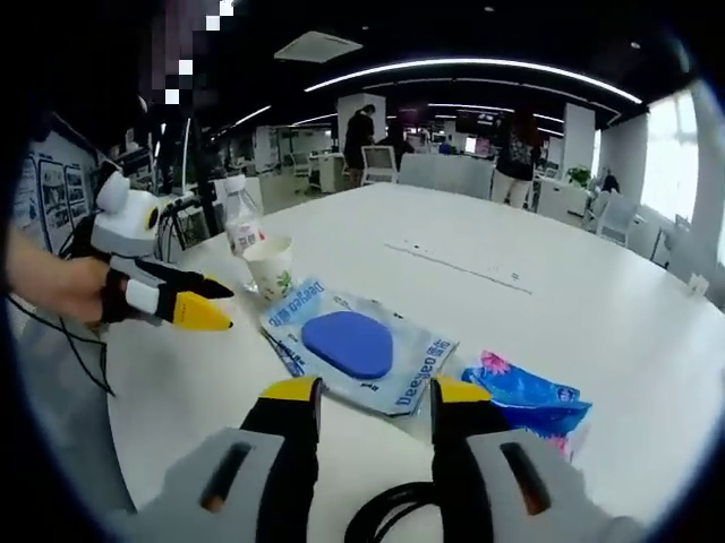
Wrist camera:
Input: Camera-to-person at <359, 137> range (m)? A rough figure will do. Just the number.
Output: 3.0
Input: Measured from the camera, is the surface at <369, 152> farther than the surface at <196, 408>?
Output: Yep
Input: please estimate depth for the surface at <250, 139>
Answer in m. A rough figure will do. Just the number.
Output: 4.4
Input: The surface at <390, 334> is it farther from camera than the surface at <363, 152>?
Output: Nope
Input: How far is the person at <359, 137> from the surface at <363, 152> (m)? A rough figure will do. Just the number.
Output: 0.4
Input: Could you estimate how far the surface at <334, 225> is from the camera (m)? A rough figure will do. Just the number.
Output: 0.6
